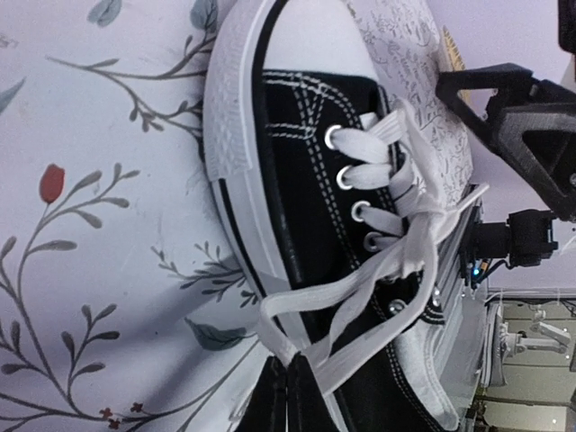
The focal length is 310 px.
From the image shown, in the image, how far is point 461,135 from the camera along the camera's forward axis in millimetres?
493

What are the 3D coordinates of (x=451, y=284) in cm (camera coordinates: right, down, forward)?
(21.9, 9.6, 35.8)

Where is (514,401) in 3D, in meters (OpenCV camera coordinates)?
(3.489, 2.895, 3.149)

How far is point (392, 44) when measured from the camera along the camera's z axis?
27.5 centimetres

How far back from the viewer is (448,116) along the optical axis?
0.429m

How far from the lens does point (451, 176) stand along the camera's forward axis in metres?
0.392

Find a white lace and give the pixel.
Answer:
(360, 298)

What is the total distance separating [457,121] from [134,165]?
1.832 ft

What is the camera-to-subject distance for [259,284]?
4.44 inches

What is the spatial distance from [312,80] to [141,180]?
0.066 metres

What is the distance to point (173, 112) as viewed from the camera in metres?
0.101

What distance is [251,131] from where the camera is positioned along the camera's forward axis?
95 millimetres

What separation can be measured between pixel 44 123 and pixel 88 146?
0.053ft

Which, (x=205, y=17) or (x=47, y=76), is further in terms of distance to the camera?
(x=205, y=17)

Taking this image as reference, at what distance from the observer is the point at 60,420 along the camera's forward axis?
6.1cm

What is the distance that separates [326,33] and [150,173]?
0.083 metres

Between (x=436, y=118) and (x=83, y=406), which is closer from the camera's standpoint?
(x=83, y=406)

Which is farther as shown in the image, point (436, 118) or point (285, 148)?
point (436, 118)
